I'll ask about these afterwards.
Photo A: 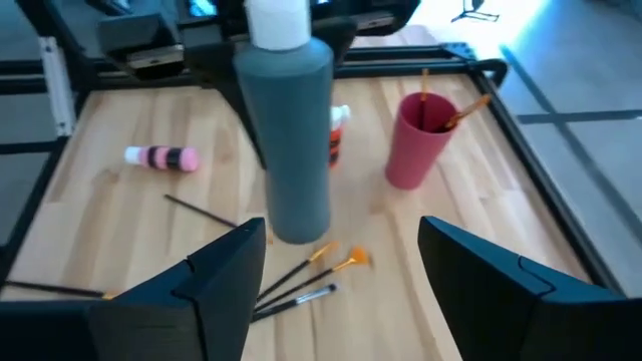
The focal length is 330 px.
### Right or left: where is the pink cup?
Right

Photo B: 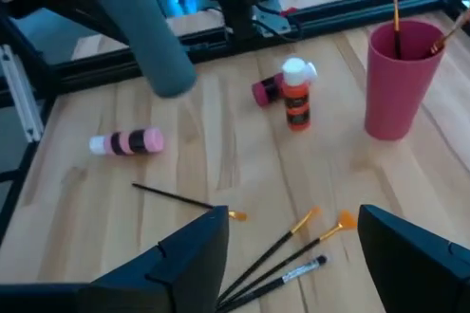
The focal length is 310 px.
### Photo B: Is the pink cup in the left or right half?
Right

